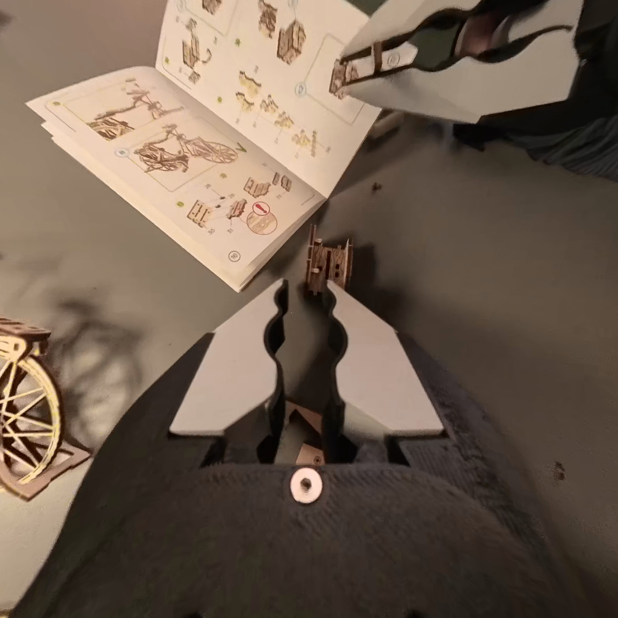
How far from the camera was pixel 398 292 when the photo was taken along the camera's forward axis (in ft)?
0.551

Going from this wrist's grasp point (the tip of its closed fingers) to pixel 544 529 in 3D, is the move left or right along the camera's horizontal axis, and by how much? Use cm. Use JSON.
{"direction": "right", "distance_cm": 12.8}

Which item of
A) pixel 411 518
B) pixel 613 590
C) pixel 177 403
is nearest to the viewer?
pixel 411 518

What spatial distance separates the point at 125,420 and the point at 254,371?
3.4 centimetres

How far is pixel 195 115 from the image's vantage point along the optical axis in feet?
0.580

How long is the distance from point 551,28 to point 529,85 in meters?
0.018

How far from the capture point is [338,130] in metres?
0.162

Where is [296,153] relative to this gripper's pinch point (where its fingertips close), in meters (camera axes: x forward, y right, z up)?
(0.024, -0.009, 0.090)

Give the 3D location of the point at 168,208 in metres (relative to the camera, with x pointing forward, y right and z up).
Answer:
(0.146, -0.079, 0.057)

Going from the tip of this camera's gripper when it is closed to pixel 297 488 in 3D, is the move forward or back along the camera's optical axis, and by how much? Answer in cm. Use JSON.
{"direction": "back", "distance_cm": 10.2}

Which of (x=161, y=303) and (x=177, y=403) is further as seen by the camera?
(x=161, y=303)

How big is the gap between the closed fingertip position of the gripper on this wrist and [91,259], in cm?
13.3

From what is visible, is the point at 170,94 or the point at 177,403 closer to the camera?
the point at 177,403

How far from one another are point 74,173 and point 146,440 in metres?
0.199

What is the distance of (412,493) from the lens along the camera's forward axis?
0.161 feet

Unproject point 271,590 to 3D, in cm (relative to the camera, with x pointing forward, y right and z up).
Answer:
(3.8, -0.6, -4.2)

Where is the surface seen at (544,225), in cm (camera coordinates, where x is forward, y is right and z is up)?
(18.7, 17.0, 6.1)

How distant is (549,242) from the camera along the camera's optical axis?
184mm

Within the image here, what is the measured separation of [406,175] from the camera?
18.9 centimetres

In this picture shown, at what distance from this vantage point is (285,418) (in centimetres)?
14.2

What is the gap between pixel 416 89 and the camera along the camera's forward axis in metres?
0.113

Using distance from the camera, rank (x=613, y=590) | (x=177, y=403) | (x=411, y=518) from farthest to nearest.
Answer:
(x=613, y=590) > (x=177, y=403) > (x=411, y=518)

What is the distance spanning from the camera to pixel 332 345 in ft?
0.371

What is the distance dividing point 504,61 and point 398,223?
8.6 cm

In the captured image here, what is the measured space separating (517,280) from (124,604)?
0.741ft

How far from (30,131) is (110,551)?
0.258 m

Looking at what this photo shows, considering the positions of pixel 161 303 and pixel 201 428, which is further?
pixel 161 303
